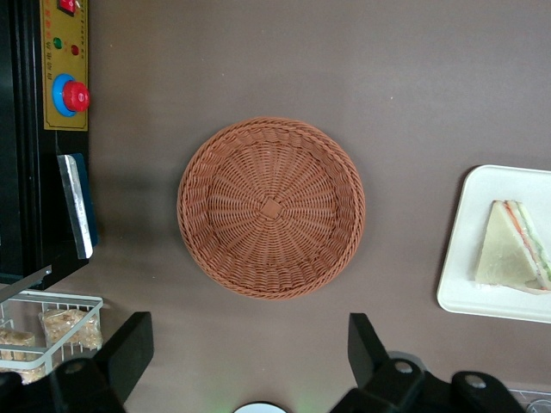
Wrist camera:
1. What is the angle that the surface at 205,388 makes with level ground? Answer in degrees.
approximately 0°
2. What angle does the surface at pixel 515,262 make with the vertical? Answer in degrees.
approximately 10°
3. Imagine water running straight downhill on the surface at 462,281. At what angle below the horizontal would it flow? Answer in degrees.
approximately 1°
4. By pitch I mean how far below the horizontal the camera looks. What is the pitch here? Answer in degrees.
approximately 76°
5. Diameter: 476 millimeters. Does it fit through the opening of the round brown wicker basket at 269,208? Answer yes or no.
no
